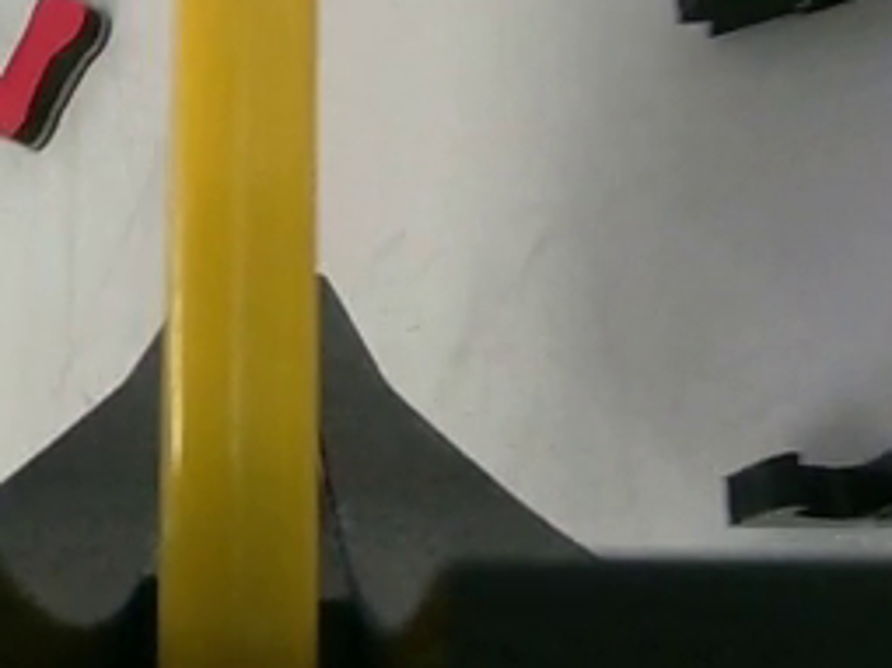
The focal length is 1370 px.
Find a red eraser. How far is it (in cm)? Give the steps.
Location: (68, 33)
Edges: (7, 139), (82, 1)
Span in the image = √((82 − 7)² + (139 − 1)²) = 157 px
True span ≈ 7.1 cm
Depth = focal length × true span / span in the image = 1370 × 7.1 / 157 = 62.0 cm
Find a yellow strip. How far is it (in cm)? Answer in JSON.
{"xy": [239, 561], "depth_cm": 7.1}
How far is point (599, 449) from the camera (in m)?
0.397
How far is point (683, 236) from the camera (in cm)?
40.3
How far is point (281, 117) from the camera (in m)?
0.069
